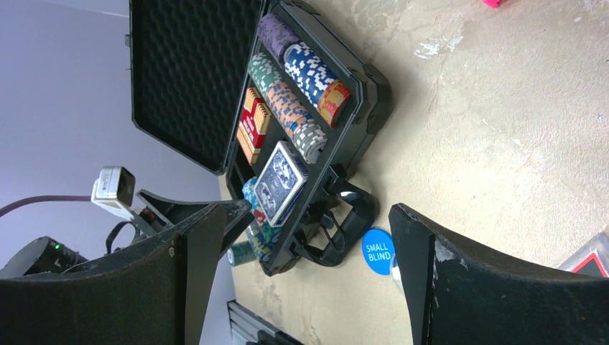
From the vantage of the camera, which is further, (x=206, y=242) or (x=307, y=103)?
(x=307, y=103)

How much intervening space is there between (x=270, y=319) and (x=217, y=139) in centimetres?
36.3

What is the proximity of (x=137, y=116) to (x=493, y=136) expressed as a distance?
58.9 centimetres

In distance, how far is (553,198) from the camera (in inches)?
8.10

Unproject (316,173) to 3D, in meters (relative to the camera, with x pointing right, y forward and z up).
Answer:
(0.006, 0.336, 0.004)

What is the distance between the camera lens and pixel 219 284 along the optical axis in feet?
2.625

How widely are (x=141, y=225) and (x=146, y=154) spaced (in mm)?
465

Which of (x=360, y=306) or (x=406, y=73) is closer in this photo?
(x=406, y=73)

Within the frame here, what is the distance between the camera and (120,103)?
72.6 centimetres

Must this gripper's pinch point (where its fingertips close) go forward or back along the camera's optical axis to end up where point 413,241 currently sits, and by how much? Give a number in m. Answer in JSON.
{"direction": "back", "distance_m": 0.033}

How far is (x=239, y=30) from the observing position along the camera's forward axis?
436 mm

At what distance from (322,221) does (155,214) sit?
19.1 cm

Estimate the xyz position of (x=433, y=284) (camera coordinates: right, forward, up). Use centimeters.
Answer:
(3.9, 9.8, -3.4)

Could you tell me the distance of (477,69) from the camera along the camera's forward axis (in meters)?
0.237

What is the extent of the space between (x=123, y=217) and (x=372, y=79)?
334 mm

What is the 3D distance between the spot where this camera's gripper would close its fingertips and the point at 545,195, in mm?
172

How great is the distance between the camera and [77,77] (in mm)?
687

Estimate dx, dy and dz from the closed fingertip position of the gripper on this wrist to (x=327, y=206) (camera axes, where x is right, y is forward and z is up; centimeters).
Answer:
(2.2, 22.7, -2.0)

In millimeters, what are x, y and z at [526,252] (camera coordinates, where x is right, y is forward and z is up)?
(156, 222, -54)

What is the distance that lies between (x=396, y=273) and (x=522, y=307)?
27.9 centimetres

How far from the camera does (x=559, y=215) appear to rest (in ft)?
0.670

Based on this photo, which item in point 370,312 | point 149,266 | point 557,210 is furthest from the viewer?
point 370,312

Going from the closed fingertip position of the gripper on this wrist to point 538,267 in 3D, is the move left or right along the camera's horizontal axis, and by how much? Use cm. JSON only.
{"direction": "right", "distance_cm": 5.8}

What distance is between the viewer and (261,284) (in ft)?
2.056

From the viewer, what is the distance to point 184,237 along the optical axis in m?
0.102

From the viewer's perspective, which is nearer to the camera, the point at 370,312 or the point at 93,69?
the point at 370,312

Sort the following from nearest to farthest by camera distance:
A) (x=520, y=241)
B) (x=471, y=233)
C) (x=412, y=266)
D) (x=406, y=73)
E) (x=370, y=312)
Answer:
(x=412, y=266) → (x=520, y=241) → (x=471, y=233) → (x=406, y=73) → (x=370, y=312)
